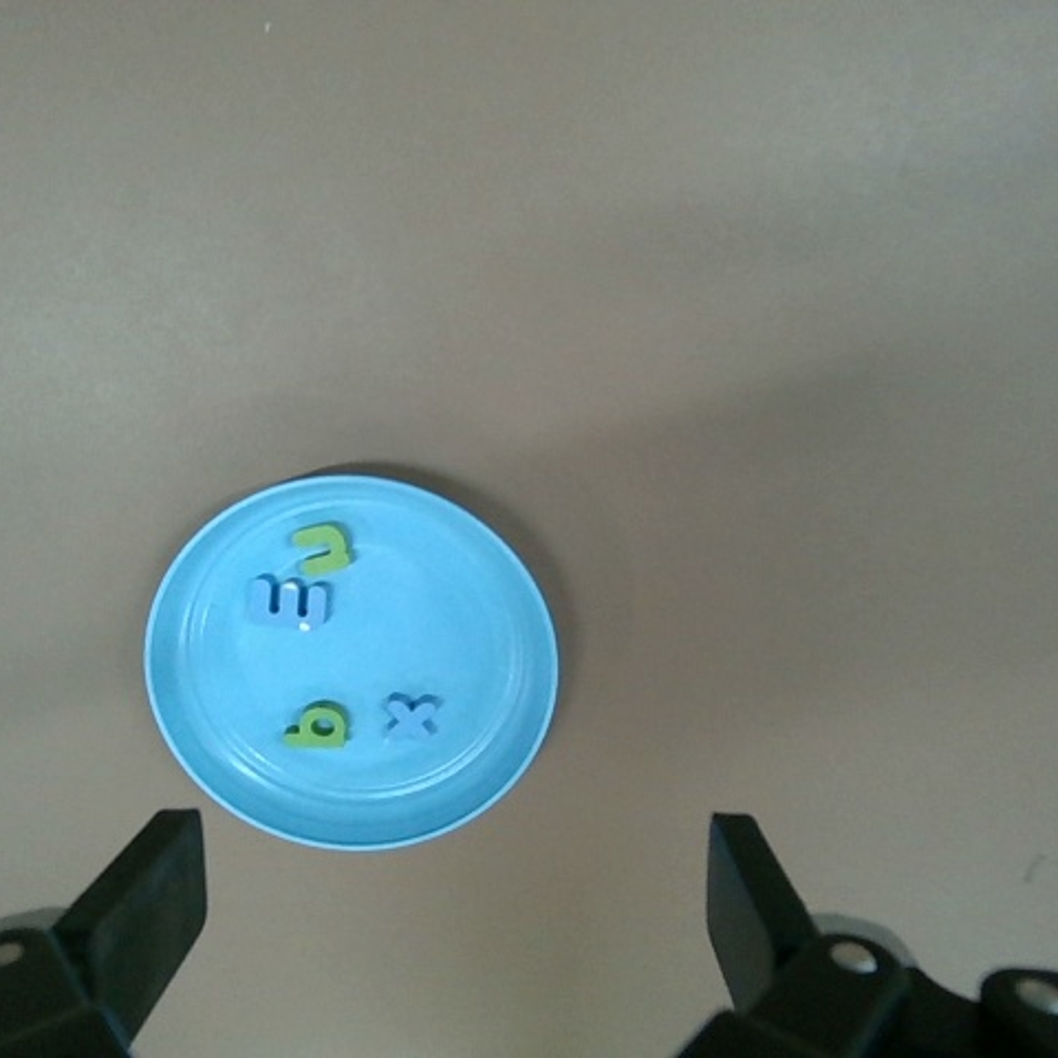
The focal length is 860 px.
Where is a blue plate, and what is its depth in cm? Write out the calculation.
Position in the image: (353, 640)
Endpoints: (146, 663), (556, 663)
Span in the image = 556 - 146 = 410 px
True span ≈ 19.9 cm
Distance = focal length · true span / span in the image = 860 · 19.9 / 410 = 41.7 cm
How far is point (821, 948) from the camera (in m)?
0.108
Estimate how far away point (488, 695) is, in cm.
44.6
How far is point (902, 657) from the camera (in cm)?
46.0
